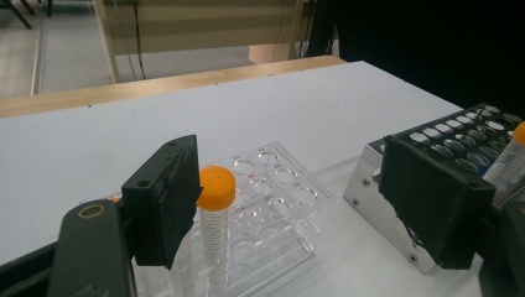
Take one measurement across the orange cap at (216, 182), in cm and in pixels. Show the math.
Physical size ~ 2.2 cm
Opposite edges: (215, 211), (218, 166)
Size in the image = sqrt((218 - 215)**2 + (211 - 166)**2) = 45 px
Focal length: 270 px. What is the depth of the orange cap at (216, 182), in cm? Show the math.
Distance from the camera = focal length * physical size / size in the image = 270 * 2.2 / 45 = 13.2 cm
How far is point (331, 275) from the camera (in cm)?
22.3
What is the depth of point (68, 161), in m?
0.29
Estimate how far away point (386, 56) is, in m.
1.28
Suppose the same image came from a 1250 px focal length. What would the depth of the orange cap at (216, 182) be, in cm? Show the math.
Distance from the camera = focal length * physical size / size in the image = 1250 * 2.2 / 45 = 61.1 cm
